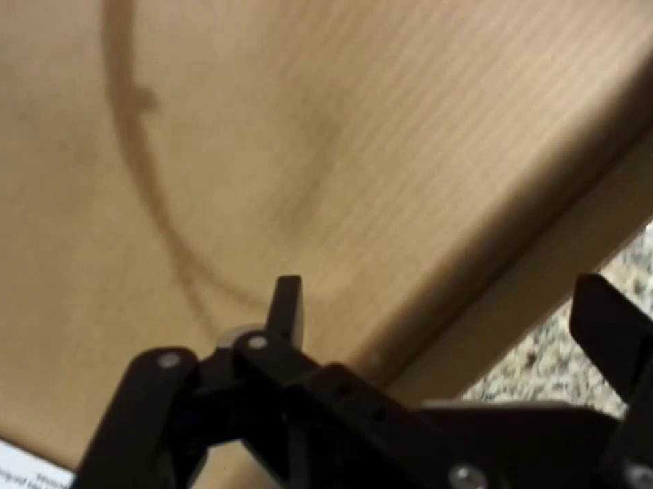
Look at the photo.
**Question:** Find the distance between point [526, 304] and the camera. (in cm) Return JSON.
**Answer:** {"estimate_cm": 21.8}

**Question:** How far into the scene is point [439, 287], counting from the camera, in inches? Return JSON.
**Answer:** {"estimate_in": 9.7}

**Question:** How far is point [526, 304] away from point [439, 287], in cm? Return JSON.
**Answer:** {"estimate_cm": 4.4}

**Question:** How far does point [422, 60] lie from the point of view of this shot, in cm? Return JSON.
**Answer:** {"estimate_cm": 20.4}

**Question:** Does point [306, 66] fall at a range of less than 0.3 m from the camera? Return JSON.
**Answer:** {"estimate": true}

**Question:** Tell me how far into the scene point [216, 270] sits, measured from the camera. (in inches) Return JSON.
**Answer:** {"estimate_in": 9.6}

